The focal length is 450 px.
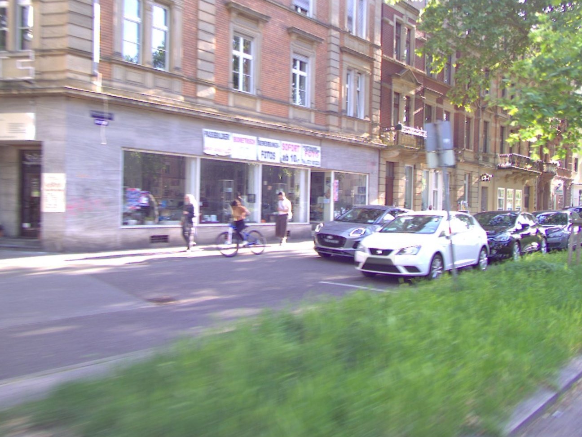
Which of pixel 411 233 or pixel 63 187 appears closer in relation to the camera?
pixel 411 233

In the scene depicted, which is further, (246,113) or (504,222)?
(246,113)

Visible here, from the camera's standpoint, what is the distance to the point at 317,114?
747 inches

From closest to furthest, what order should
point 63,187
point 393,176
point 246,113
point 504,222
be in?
point 63,187 < point 504,222 < point 246,113 < point 393,176

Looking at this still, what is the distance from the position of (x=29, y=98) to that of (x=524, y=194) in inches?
1451

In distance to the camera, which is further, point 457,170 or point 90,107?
point 457,170

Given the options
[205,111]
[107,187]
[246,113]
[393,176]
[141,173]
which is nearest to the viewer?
[107,187]

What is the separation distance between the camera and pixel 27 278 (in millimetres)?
8127

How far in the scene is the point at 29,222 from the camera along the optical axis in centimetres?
1299

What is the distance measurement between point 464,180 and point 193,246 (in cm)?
2112

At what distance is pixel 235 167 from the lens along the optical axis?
75.4 feet

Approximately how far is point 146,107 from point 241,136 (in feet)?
12.4

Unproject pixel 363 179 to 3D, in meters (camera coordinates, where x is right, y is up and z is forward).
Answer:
(3.47, 1.85, 22.07)

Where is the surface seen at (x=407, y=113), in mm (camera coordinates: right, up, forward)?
(6328, 5481, 24871)

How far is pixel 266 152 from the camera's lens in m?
16.6

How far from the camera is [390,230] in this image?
988cm

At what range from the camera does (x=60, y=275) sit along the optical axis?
8625mm

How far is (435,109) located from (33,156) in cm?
2296

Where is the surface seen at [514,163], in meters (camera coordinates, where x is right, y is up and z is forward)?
(15.61, 3.73, 32.84)

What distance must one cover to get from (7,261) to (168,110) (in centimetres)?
623

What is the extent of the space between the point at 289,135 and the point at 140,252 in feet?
26.3

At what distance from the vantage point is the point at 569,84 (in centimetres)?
1049

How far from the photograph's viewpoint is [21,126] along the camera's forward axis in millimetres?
11380
